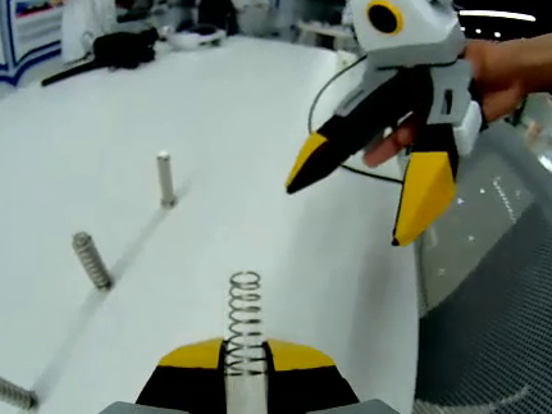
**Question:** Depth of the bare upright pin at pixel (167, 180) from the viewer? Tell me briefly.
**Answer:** I'd estimate 0.241 m.

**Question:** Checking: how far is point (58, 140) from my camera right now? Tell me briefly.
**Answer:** The camera is 0.333 m from point (58, 140).

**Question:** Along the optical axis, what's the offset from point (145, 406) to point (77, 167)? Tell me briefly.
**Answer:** About 0.236 m.

